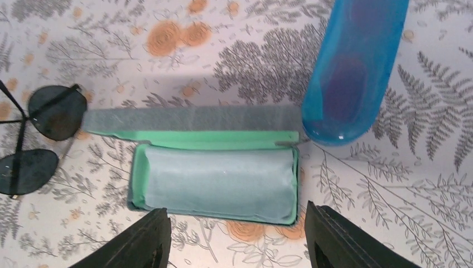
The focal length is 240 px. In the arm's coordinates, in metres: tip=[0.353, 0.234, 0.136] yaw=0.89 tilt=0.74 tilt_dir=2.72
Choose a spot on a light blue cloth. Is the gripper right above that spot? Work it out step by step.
Light blue cloth: at (217, 178)
Spot straight below the gripper: (274, 211)
Error right in the image ≈ -0.053 m
Error up in the image ≈ 0.028 m
Image right, in the arm's axes = (cos(yaw), sin(yaw)) = (cos(0.89), sin(0.89)) = (0.629, 0.777)
Image up, in the arm's axes = (-sin(yaw), cos(yaw)) = (-0.777, 0.629)
Move = error right * image right + error up * image up = -0.053 * (0.629, 0.777) + 0.028 * (-0.777, 0.629) = (-0.055, -0.024) m
Target = tip + move = (0.353, 0.234) + (-0.055, -0.024) = (0.298, 0.210) m
Length of the move = sqrt((-0.055)^2 + (-0.024)^2) = 0.060 m
Lined up (within 0.02 m)? 0.060 >= 0.02, so no
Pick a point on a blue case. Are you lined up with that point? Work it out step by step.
Blue case: at (357, 67)
Spot straight below the gripper: (274, 211)
Error right in the image ≈ 0.070 m
Error up in the image ≈ 0.106 m
Image right, in the arm's axes = (cos(yaw), sin(yaw)) = (cos(0.89), sin(0.89)) = (0.629, 0.777)
Image up, in the arm's axes = (-sin(yaw), cos(yaw)) = (-0.777, 0.629)
Move = error right * image right + error up * image up = 0.070 * (0.629, 0.777) + 0.106 * (-0.777, 0.629) = (-0.038, 0.121) m
Target = tip + move = (0.353, 0.234) + (-0.038, 0.121) = (0.315, 0.355) m
Length of the move = sqrt((-0.038)^2 + 0.121^2) = 0.127 m
Lined up (within 0.02 m)? 0.127 >= 0.02, so no
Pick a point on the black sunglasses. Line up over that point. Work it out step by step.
Black sunglasses: at (53, 114)
Spot straight below the gripper: (274, 211)
Error right in the image ≈ -0.268 m
Error up in the image ≈ 0.110 m
Image right, in the arm's axes = (cos(yaw), sin(yaw)) = (cos(0.89), sin(0.89)) = (0.629, 0.777)
Image up, in the arm's axes = (-sin(yaw), cos(yaw)) = (-0.777, 0.629)
Move = error right * image right + error up * image up = -0.268 * (0.629, 0.777) + 0.110 * (-0.777, 0.629) = (-0.254, -0.139) m
Target = tip + move = (0.353, 0.234) + (-0.254, -0.139) = (0.099, 0.095) m
Length of the move = sqrt((-0.254)^2 + (-0.139)^2) = 0.290 m
Lined up before the move (within 0.02 m)? 0.290 >= 0.02, so no
